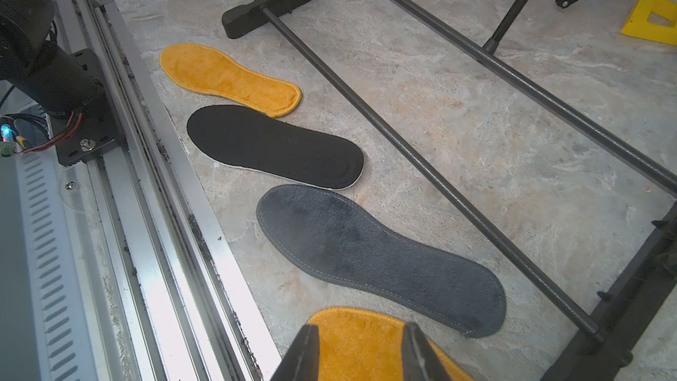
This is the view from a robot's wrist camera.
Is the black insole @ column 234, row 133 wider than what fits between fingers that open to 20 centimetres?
no
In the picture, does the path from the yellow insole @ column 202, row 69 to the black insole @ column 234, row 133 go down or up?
down
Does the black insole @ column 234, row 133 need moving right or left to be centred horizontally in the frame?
right
